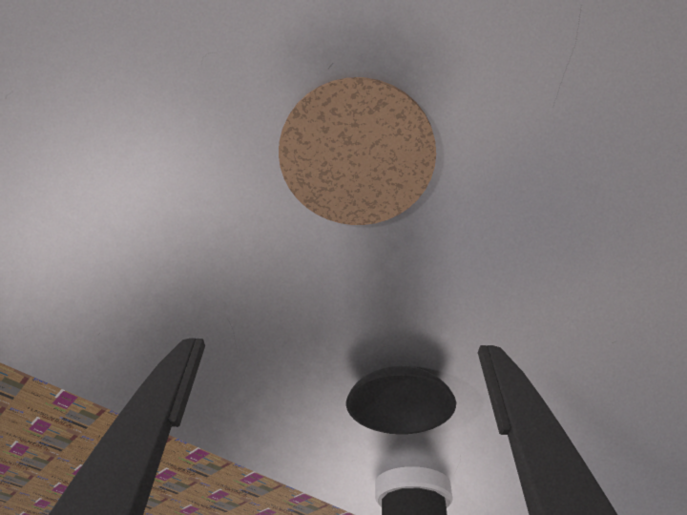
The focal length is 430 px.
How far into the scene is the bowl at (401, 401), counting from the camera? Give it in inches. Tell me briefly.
That's 15.7 inches.
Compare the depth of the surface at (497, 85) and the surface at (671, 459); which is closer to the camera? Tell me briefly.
That's the surface at (497, 85).
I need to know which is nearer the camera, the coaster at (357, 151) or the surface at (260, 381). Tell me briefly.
Should be the coaster at (357, 151).
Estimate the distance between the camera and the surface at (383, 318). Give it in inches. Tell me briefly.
It's roughly 13.2 inches from the lens.
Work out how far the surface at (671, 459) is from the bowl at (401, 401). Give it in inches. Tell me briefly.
Roughly 11.8 inches.
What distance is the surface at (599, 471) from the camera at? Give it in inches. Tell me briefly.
18.6 inches, roughly.
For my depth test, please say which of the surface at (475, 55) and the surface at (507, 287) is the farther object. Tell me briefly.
I think the surface at (507, 287).
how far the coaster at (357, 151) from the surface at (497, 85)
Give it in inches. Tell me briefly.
About 3.1 inches apart.
